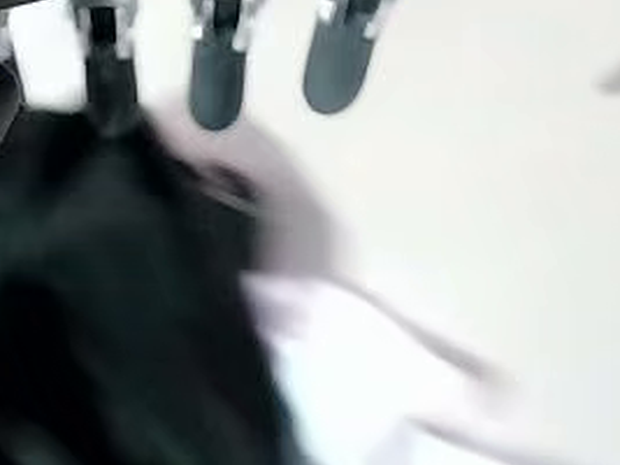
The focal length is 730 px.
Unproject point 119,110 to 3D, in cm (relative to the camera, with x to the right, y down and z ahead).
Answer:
(-4.4, -2.9, 16.9)

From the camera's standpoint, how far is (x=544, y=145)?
299 mm

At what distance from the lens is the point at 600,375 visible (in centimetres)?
26.4

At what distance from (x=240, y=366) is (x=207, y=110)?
0.373ft

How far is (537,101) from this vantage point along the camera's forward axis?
0.31m

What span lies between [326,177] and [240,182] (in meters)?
0.04

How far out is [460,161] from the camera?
1.004 ft

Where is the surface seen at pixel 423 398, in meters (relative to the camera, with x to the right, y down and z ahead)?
(0.035, 0.054, 0.250)

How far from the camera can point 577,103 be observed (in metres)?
0.30

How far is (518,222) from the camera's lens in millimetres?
289

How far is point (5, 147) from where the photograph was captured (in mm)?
310

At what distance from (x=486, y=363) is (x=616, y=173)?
7.8cm

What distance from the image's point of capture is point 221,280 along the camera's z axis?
0.915ft

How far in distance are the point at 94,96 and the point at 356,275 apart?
15.3 cm

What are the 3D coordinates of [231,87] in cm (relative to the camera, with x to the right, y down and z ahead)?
(-1.8, -3.3, 17.4)

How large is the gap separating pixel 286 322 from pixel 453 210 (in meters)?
0.07

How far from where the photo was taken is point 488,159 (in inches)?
11.91

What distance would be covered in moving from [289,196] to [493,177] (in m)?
0.08
